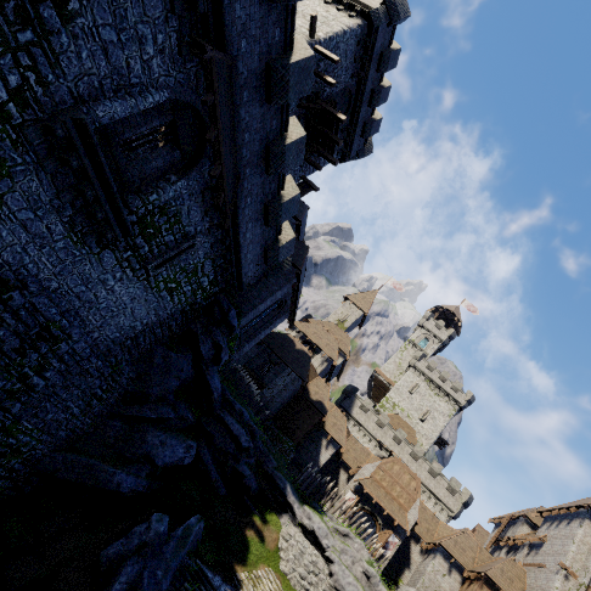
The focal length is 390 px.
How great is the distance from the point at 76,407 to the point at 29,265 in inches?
305

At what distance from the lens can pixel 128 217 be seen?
13090 millimetres

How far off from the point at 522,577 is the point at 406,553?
31.3ft

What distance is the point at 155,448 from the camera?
19.7m

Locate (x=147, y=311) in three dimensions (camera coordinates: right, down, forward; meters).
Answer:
(-6.32, 0.74, 17.39)

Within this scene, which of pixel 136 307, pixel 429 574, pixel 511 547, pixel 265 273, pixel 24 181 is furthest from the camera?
pixel 511 547

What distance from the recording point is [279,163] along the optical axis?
15882mm

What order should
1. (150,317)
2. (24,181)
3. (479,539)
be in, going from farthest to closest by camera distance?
(479,539) → (150,317) → (24,181)

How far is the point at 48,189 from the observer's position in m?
10.9

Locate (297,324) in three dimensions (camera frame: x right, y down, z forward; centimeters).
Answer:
(38, 326, 4371)

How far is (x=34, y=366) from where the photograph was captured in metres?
13.9

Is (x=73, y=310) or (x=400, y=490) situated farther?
(x=400, y=490)

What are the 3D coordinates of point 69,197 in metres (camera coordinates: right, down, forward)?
(-6.13, -2.67, 11.26)

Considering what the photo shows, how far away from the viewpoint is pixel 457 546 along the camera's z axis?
3275 cm

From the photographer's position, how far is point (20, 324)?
1260 centimetres

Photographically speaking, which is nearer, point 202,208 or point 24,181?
point 24,181

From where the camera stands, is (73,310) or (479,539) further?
(479,539)

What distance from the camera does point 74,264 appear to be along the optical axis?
13082mm

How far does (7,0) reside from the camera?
804 centimetres

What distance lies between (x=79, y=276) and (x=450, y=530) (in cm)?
3961

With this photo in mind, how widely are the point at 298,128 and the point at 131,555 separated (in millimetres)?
18627

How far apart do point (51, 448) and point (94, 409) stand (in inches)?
81.9

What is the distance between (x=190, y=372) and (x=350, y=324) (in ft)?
108
